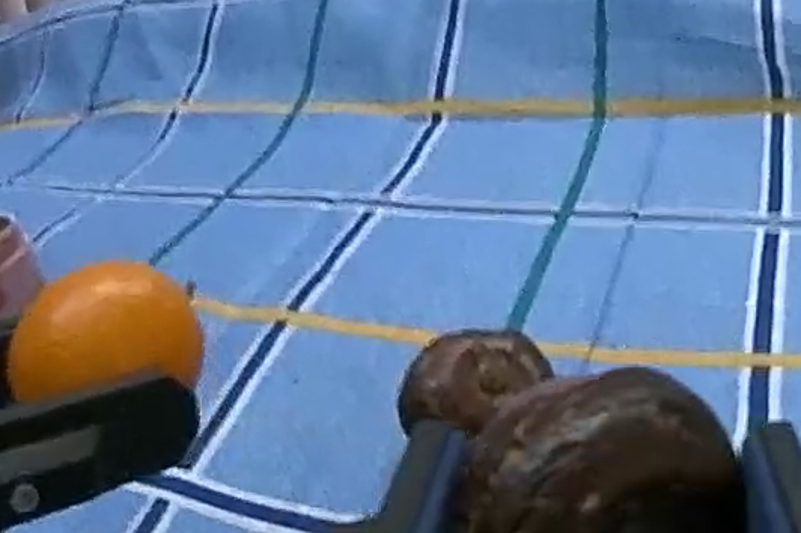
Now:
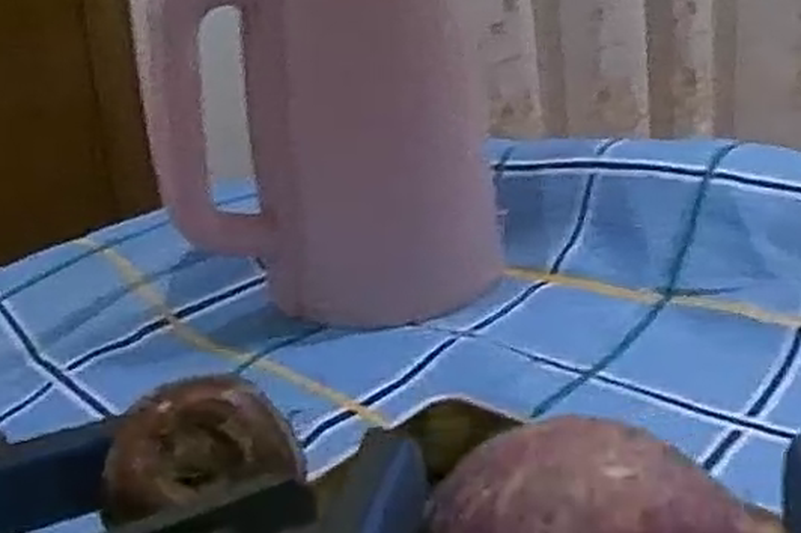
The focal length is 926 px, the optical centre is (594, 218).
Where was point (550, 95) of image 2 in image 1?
out of view
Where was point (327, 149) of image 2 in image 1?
out of view
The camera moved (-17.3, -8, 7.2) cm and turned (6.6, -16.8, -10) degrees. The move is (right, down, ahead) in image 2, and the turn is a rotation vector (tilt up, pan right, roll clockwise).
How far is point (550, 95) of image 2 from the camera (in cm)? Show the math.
Same point in image 1: out of view, so can't triangulate
Depth ≈ 120.1 cm
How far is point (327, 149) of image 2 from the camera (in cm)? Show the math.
Same point in image 1: out of view, so can't triangulate
Depth ≈ 45.4 cm
